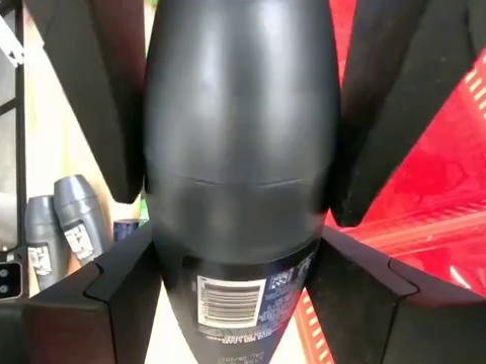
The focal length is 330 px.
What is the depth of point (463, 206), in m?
0.218
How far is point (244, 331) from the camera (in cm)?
9.0
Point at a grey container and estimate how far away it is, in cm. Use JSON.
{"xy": [78, 206], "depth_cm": 34.6}
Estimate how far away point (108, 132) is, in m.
0.069
